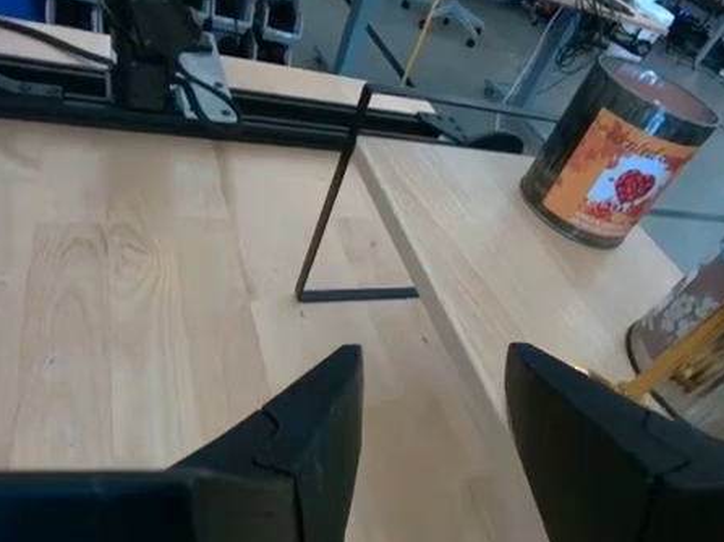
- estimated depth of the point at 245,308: 15.5 in.
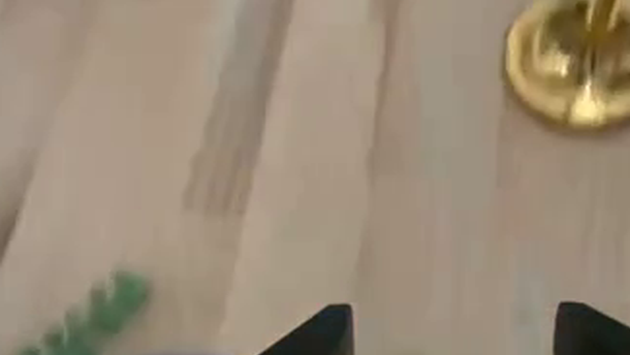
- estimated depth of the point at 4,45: 12.9 in.
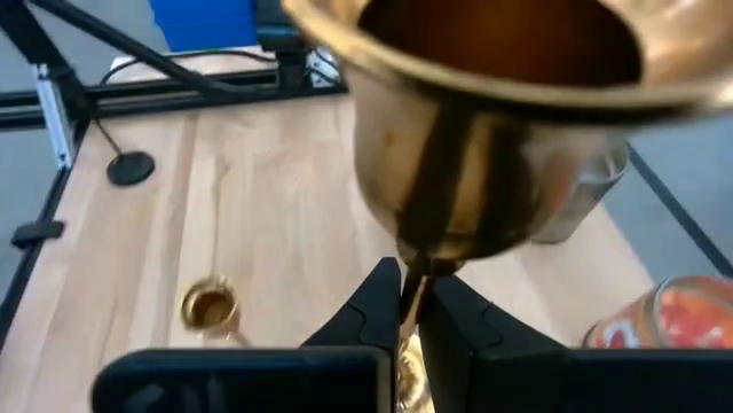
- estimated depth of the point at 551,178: 2.4 in.
